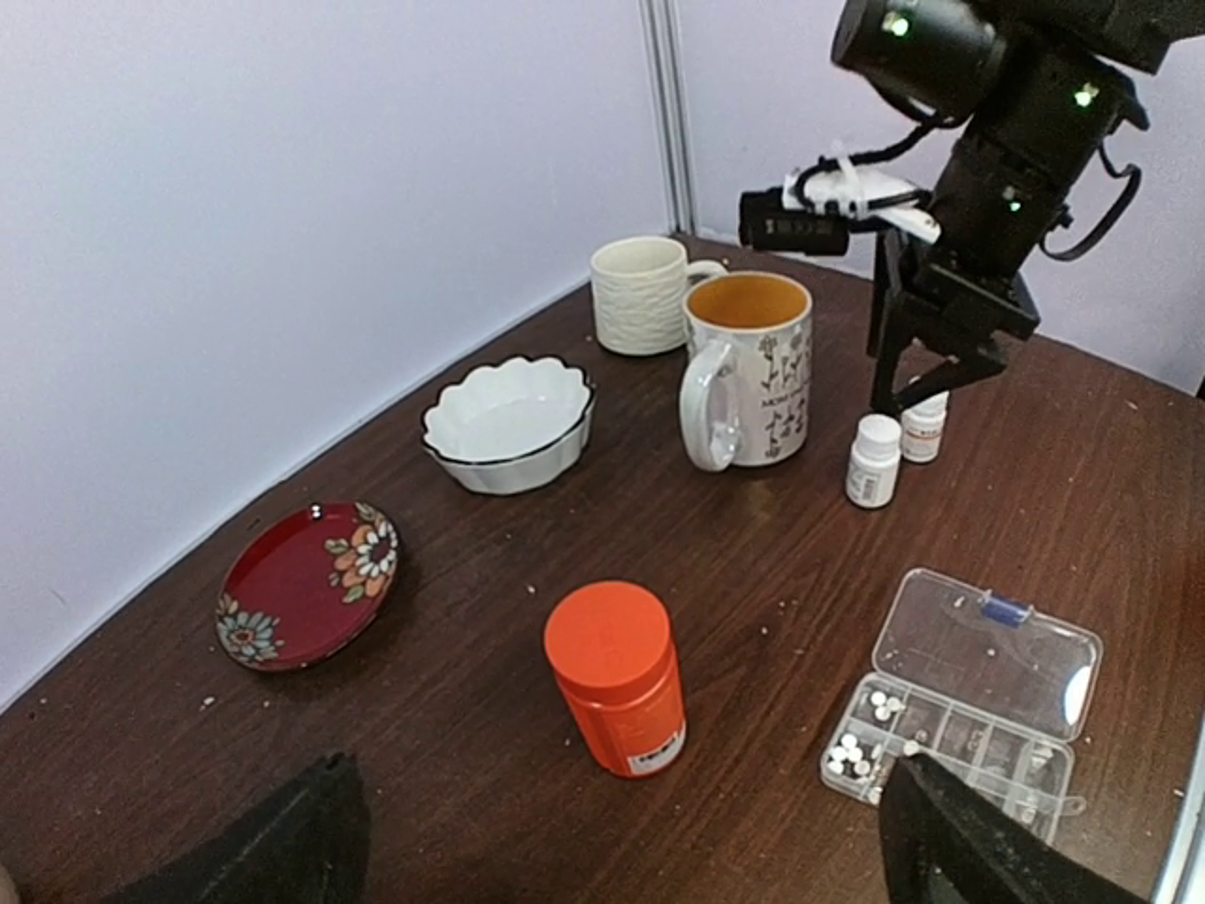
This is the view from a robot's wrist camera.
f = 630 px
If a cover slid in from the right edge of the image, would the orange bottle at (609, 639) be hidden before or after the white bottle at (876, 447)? after
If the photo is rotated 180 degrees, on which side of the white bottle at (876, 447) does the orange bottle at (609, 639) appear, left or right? right
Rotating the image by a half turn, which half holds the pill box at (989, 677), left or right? left
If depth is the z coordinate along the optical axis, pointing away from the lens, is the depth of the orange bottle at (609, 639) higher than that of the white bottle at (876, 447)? no
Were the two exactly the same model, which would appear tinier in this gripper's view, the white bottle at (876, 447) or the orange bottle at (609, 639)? the white bottle
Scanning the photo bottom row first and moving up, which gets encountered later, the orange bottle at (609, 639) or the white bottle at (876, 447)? the white bottle
